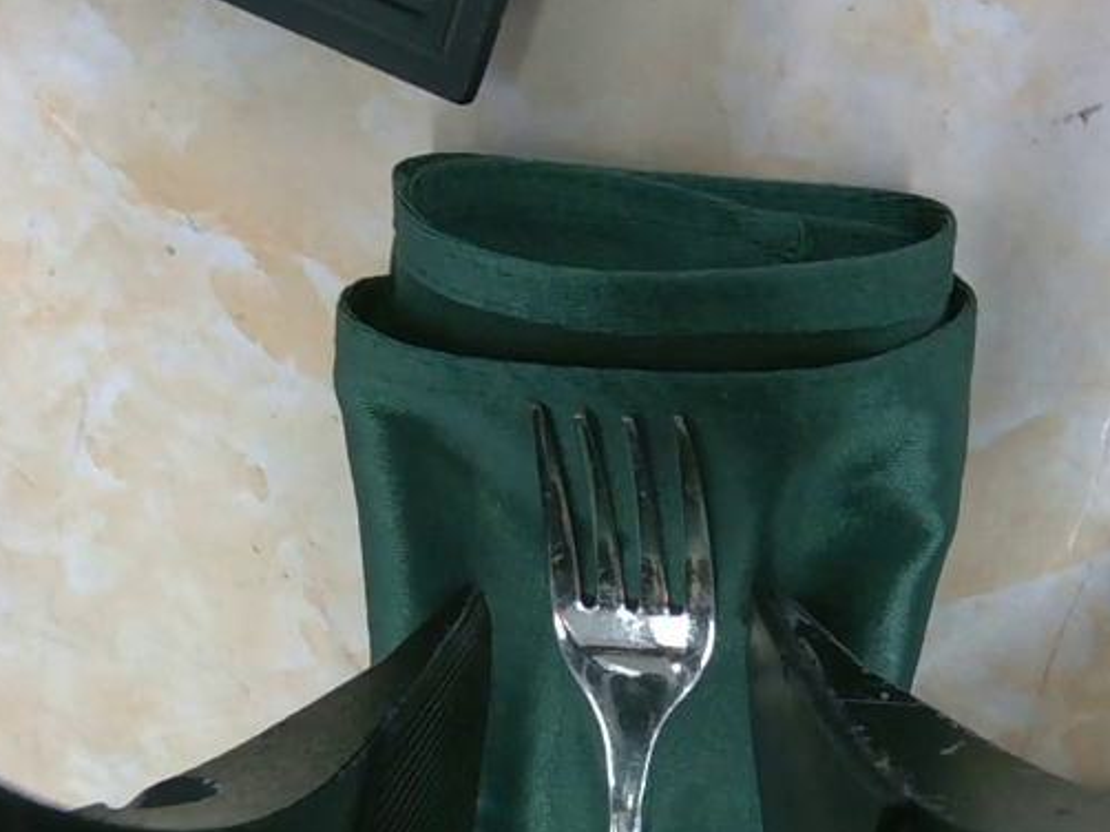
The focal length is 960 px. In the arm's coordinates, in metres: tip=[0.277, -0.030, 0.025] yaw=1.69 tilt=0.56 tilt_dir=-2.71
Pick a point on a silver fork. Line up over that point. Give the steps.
Silver fork: at (633, 642)
Going straight down, the gripper lands at: (619, 613)
Error right in the picture ≈ 0.004 m
Error up in the picture ≈ -0.001 m
Picture right, in the arm's axes = (cos(yaw), sin(yaw)) = (cos(1.69), sin(1.69)) = (-0.119, 0.993)
Picture up, in the arm's axes = (-sin(yaw), cos(yaw)) = (-0.993, -0.119)
Move = error right × picture right + error up × picture up = 0.004 × (-0.119, 0.993) + (-0.001) × (-0.993, -0.119) = (0.001, 0.004) m
New position = tip + move = (0.277, -0.030) + (0.001, 0.004) = (0.278, -0.026) m
Distance to move = √(0.001² + 0.004²) = 0.004 m
Already lined up (within 0.02 m)? 0.004 < 0.02, so yes
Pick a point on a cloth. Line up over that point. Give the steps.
Cloth: at (750, 306)
Going straight down, the gripper lands at: (619, 613)
Error right in the picture ≈ 0.019 m
Error up in the picture ≈ 0.050 m
Picture right, in the arm's axes = (cos(yaw), sin(yaw)) = (cos(1.69), sin(1.69)) = (-0.119, 0.993)
Picture up, in the arm's axes = (-sin(yaw), cos(yaw)) = (-0.993, -0.119)
Move = error right × picture right + error up × picture up = 0.019 × (-0.119, 0.993) + 0.050 × (-0.993, -0.119) = (-0.052, 0.013) m
New position = tip + move = (0.277, -0.030) + (-0.052, 0.013) = (0.225, -0.017) m
Distance to move = √((-0.052)² + 0.013²) = 0.054 m
Already lined up (within 0.02 m)? 0.054 ≥ 0.02, so no
